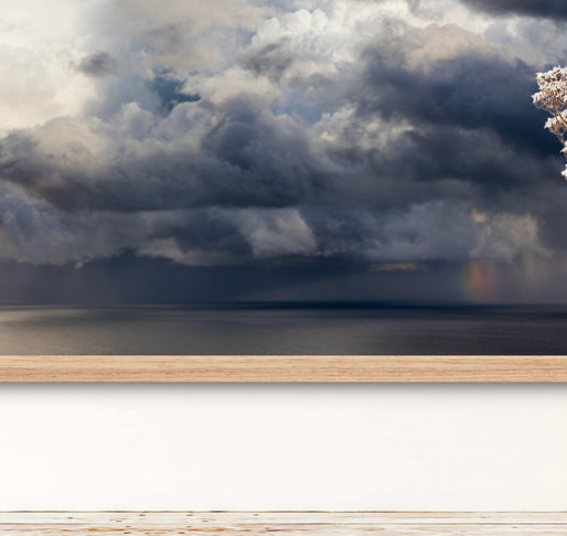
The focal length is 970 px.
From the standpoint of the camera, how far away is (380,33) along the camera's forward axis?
4.52 ft

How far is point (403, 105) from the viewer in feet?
4.50

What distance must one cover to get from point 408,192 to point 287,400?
0.35m

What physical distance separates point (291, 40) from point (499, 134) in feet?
1.07

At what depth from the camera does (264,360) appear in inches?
54.2

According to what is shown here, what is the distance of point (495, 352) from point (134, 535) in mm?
551

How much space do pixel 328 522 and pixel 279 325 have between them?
28cm

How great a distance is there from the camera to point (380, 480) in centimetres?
139

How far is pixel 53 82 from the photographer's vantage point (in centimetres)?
140

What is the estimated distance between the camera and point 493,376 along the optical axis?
1356 mm

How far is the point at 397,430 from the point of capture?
1.39 meters

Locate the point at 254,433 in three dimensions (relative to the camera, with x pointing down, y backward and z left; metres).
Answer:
(0.24, -1.40, 0.04)

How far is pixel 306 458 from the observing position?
4.59 ft

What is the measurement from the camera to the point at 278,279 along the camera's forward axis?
4.53 ft

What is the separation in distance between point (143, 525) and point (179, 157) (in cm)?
51

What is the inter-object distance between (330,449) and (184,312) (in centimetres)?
29

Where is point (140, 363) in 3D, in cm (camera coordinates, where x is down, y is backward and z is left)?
(13, -138, 20)

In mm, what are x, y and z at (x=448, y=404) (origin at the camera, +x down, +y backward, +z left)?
(196, -1383, -237)
